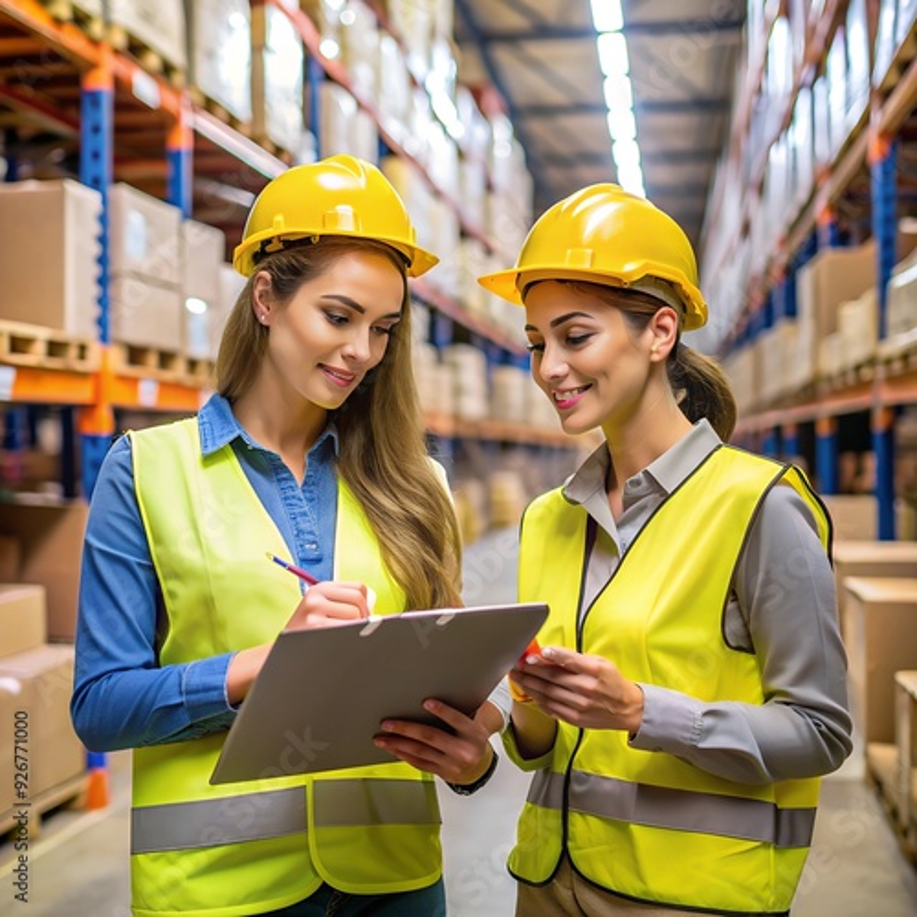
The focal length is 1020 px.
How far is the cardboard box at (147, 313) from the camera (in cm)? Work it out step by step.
Endpoints: (141, 279), (141, 346)
True span ≈ 26.6 cm
Span in pixels = 346 - 279 = 67 px
Depth = focal length * true span / span in pixels = 1020 * 26.6 / 67 = 405.0 cm
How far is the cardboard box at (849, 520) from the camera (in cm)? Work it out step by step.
Endpoints: (822, 499), (875, 499)
True span ≈ 32.3 cm
Span in pixels = 875 - 822 = 53 px
Depth = focal length * true span / span in pixels = 1020 * 32.3 / 53 = 621.6 cm
